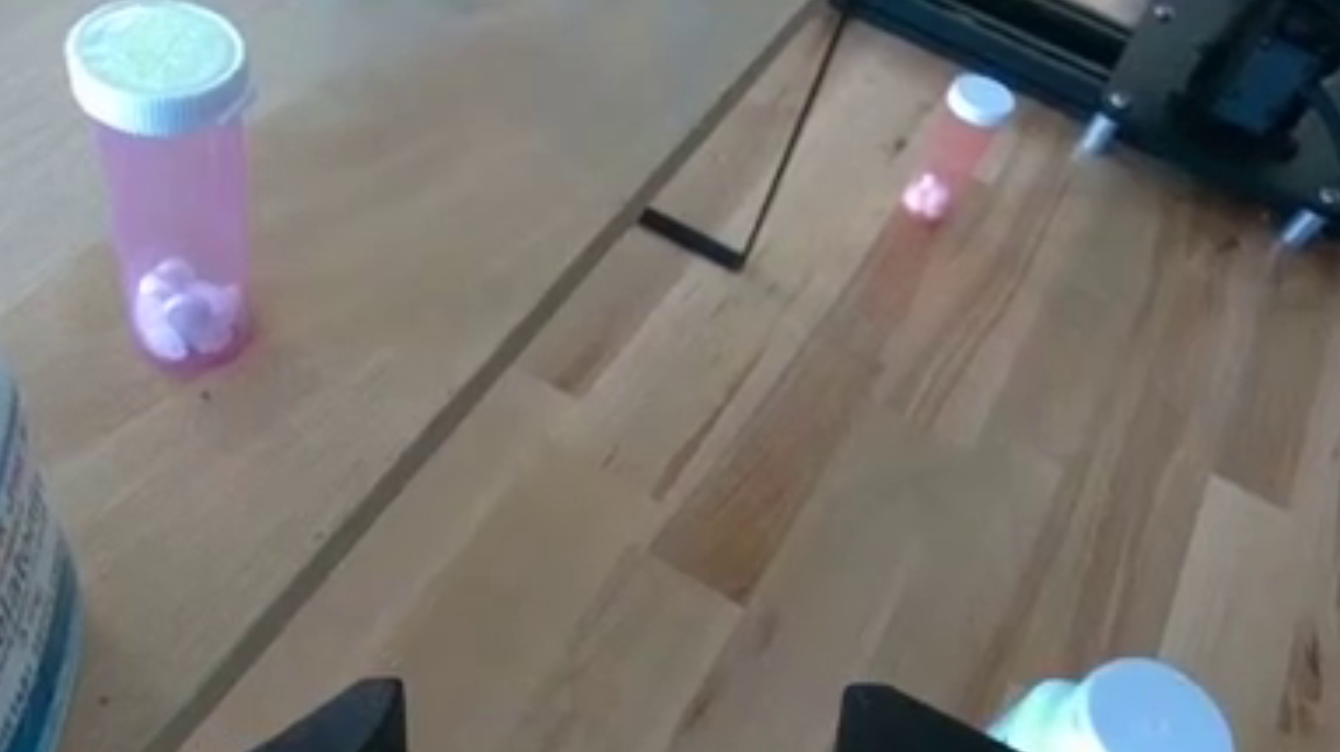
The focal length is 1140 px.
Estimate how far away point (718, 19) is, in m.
0.31
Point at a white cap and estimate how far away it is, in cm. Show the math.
Position in the image: (155, 47)
Endpoints: (68, 66), (246, 66)
Apparent size = 246 - 68 = 178 px
Physical size: about 2.6 cm
Depth = focal length * physical size / apparent size = 1140 * 2.6 / 178 = 16.7 cm
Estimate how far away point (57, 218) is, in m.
0.23
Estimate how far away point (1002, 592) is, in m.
0.40
